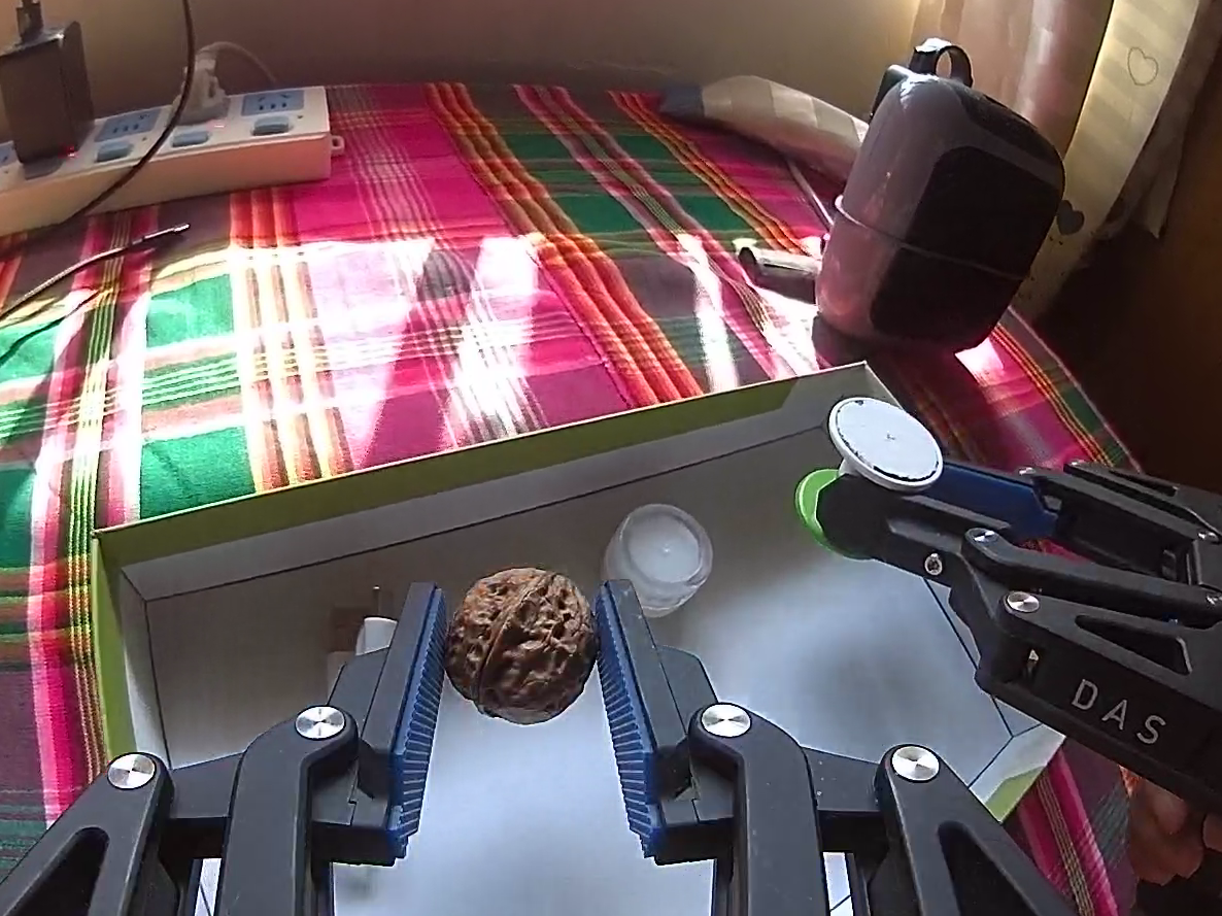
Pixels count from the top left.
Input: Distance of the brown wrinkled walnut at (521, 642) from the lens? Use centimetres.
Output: Estimated at 10.6 centimetres.
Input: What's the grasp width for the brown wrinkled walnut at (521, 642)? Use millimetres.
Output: Roughly 27 millimetres.
